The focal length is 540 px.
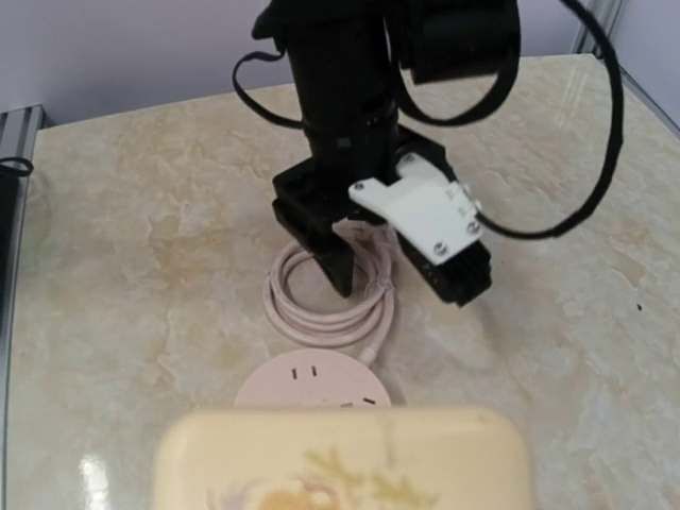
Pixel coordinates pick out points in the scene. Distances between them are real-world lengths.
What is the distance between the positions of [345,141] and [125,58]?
38.2 centimetres

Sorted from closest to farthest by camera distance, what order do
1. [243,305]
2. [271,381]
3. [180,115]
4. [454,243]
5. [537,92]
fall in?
[454,243] → [271,381] → [243,305] → [180,115] → [537,92]

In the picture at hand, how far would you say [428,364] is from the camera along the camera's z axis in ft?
1.246

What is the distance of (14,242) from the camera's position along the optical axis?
43.9 cm

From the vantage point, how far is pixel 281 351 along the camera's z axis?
1.260 feet

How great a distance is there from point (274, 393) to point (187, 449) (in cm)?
27.5

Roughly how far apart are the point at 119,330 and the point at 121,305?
0.91 inches

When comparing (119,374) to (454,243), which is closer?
(454,243)

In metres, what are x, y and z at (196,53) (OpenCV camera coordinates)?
(-0.157, -0.229, 0.584)

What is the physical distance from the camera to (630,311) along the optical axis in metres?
0.411

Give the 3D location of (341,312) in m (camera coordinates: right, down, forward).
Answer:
(0.005, 0.043, 0.401)

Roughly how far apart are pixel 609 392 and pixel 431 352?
136 millimetres

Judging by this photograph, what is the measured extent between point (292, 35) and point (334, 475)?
245 mm

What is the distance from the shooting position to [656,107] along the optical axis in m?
0.632

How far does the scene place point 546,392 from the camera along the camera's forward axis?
366mm

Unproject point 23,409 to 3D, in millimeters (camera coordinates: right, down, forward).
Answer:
(-220, 109, 345)

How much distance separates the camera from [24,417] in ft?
1.120

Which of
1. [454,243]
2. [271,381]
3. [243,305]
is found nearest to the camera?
[454,243]

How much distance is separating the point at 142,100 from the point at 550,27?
1.797 ft

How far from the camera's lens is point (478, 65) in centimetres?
27.5

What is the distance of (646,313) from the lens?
16.15 inches

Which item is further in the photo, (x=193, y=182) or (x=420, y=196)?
(x=193, y=182)

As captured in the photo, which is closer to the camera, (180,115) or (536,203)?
(536,203)
